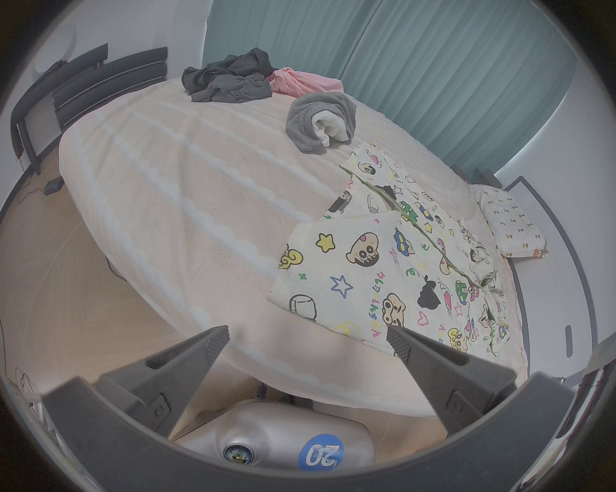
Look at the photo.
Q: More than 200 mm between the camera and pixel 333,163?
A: Yes.
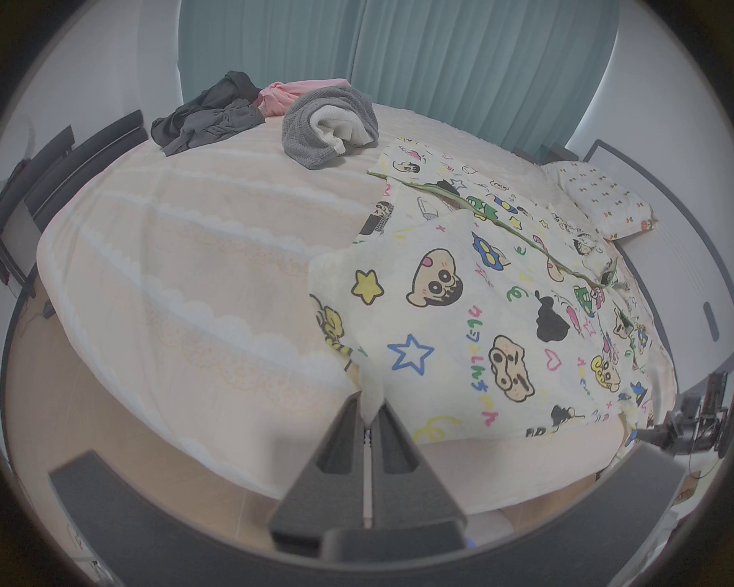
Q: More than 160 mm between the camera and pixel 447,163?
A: Yes.
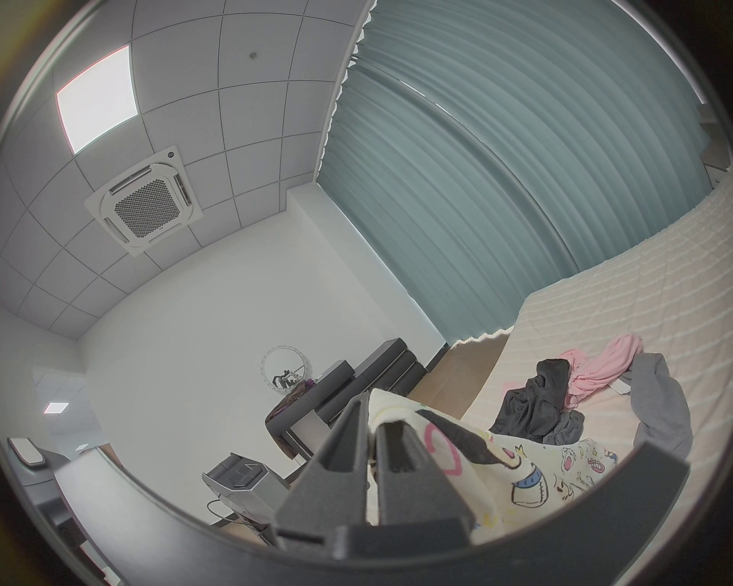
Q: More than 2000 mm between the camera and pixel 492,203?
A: No.
